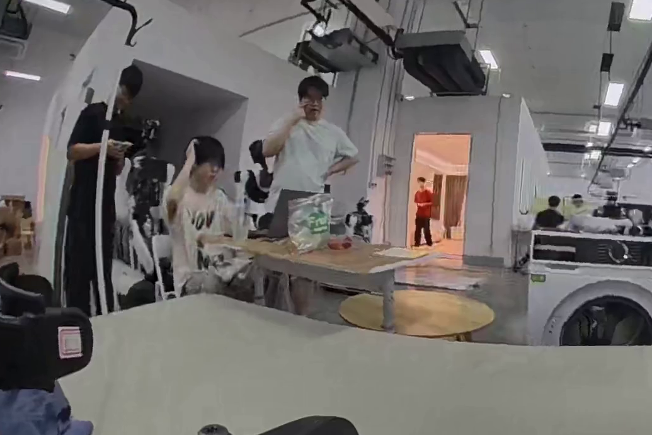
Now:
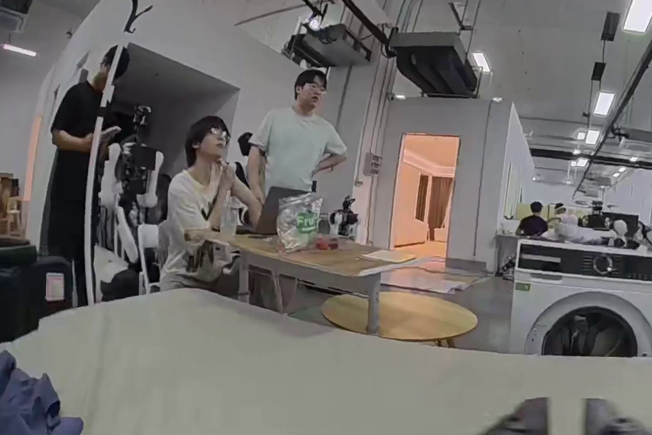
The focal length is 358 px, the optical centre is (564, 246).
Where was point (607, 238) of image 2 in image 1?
[622, 227]
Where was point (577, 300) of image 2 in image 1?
[594, 290]
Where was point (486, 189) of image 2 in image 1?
[500, 185]
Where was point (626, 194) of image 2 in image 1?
[641, 184]
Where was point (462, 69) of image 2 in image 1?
[470, 67]
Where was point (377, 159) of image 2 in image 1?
[389, 160]
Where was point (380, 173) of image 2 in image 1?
[394, 174]
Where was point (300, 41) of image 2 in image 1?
[305, 47]
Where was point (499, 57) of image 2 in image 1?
[506, 53]
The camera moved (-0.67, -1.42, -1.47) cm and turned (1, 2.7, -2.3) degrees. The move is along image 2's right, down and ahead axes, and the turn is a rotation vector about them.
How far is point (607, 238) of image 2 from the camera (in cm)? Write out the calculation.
In image 1: (622, 227)
Lens distortion: small
Without the rotation = (622, 227) rotated by (-1, -2.7, 2.3) degrees = (605, 235)
Parallax in y = 235 - 238 = -3 px, too small to triangulate
Depth ≈ 164.3 cm
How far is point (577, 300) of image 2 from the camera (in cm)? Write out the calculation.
In image 1: (594, 290)
Lens distortion: small
Without the rotation = (594, 290) rotated by (-1, -2.7, 2.3) degrees = (575, 297)
Parallax in y = 297 - 300 = -3 px, too small to triangulate
Depth ≈ 121.5 cm
